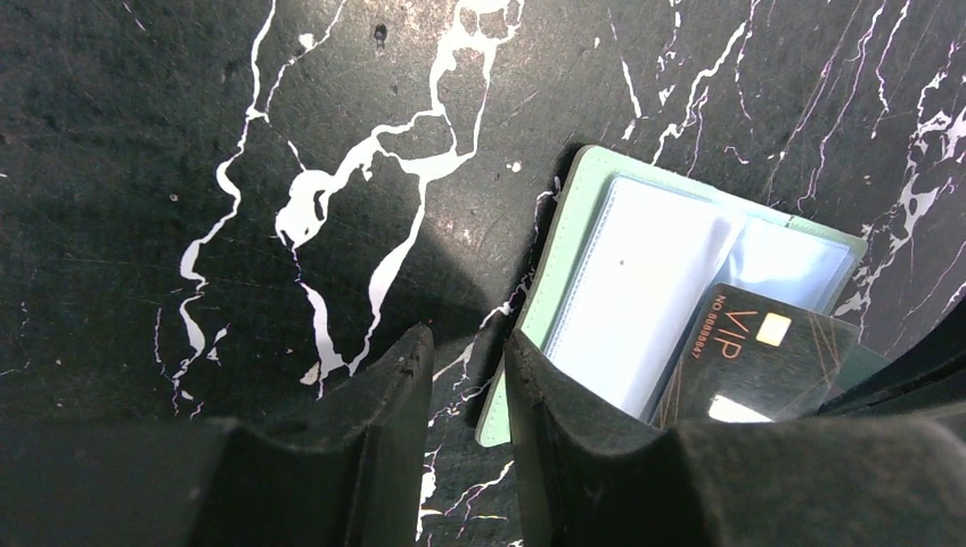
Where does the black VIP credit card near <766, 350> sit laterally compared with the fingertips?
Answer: Something like 4.3in right.
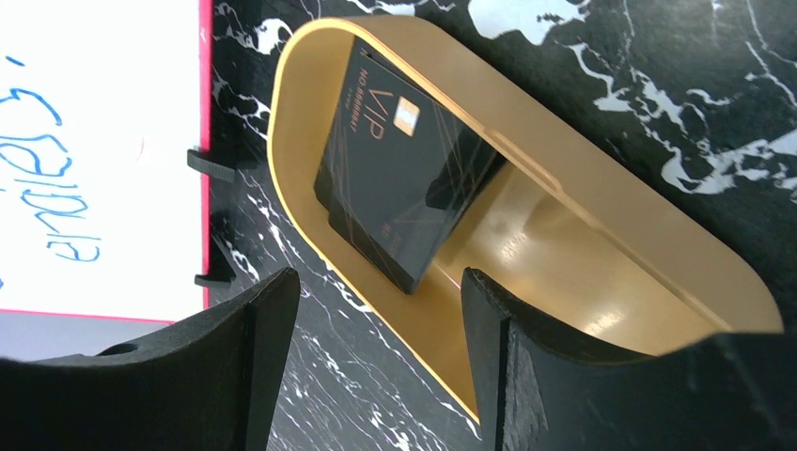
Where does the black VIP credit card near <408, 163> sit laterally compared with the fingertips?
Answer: Something like 0.5in right.
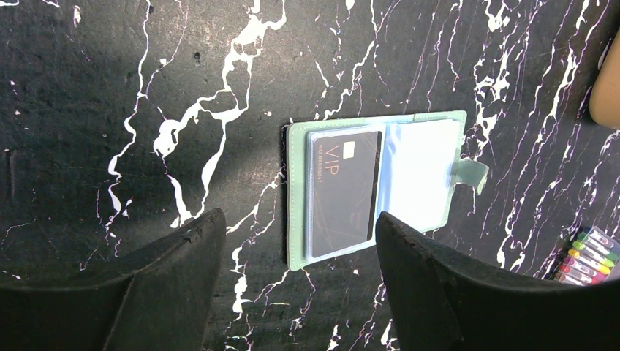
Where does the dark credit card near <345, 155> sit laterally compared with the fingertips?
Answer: Something like 1.2in right.
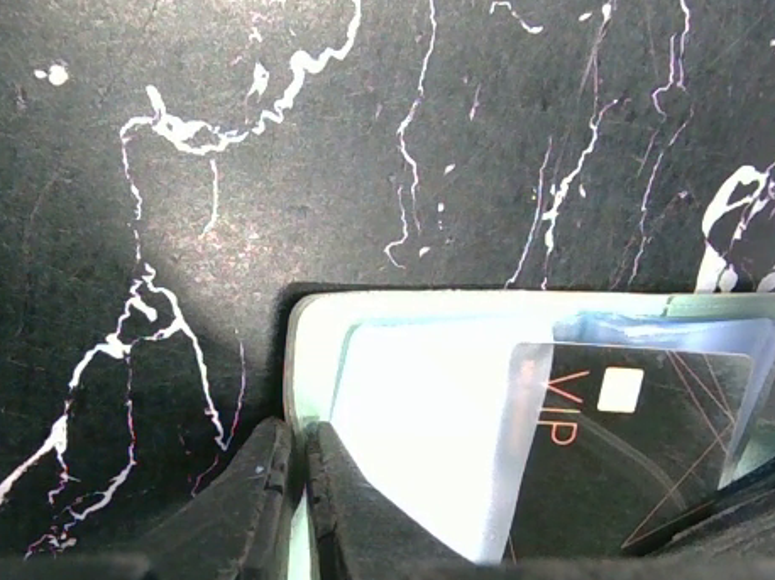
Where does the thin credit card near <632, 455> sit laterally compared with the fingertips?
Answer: Something like 3.3in right.
